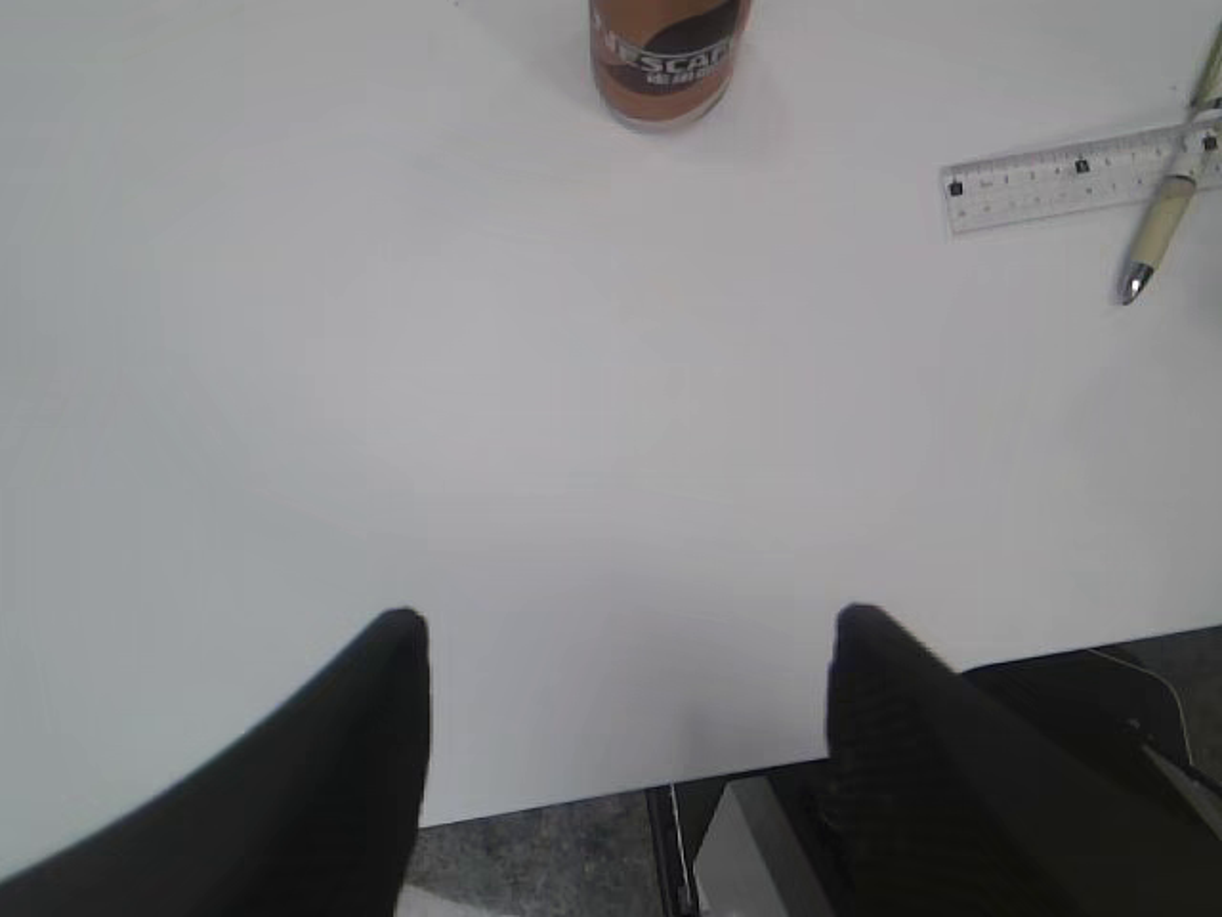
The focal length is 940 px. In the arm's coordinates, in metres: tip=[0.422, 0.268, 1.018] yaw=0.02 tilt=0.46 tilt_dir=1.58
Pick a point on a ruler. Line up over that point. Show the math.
Ruler: at (1070, 180)
Where the gripper would land: (617, 564)
Gap right in the image ~ 0.184 m
Gap up in the image ~ 0.157 m
Image right, in the arm's axes = (cos(yaw), sin(yaw)) = (cos(0.02), sin(0.02)) = (1.000, 0.020)
Image up, in the arm's axes = (-sin(yaw), cos(yaw)) = (-0.020, 1.000)
Move = gap right * image right + gap up * image up = 0.184 * (1.000, 0.020) + 0.157 * (-0.020, 1.000) = (0.181, 0.161) m
Target = tip + move = (0.422, 0.268) + (0.181, 0.161) = (0.603, 0.429) m
Length of the move = sqrt(0.181**2 + 0.161**2) = 0.242 m
Lined up before moving (within 0.02 m)? 0.242 >= 0.02, so no
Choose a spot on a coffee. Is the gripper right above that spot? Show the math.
Coffee: at (663, 58)
Where the gripper would land: (617, 564)
Gap right in the image ~ 0.015 m
Gap up in the image ~ 0.177 m
Image right, in the arm's axes = (cos(yaw), sin(yaw)) = (cos(0.02), sin(0.02)) = (1.000, 0.020)
Image up, in the arm's axes = (-sin(yaw), cos(yaw)) = (-0.020, 1.000)
Move = gap right * image right + gap up * image up = 0.015 * (1.000, 0.020) + 0.177 * (-0.020, 1.000) = (0.011, 0.177) m
Target = tip + move = (0.422, 0.268) + (0.011, 0.177) = (0.433, 0.445) m
Length of the move = sqrt(0.011**2 + 0.177**2) = 0.177 m
Lined up (within 0.02 m)? 0.177 >= 0.02, so no
